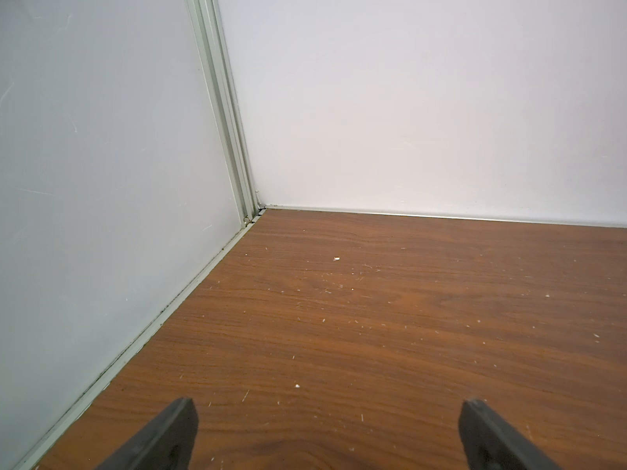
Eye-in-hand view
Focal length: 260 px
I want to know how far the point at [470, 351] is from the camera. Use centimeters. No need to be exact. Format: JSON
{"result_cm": 22}
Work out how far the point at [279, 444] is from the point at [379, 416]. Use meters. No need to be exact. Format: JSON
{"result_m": 0.07}
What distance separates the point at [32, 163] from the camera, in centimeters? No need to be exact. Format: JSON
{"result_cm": 23}
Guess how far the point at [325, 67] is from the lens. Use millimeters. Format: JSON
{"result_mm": 398}
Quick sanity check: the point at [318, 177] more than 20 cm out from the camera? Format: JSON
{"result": true}
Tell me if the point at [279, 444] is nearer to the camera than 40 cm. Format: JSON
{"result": true}
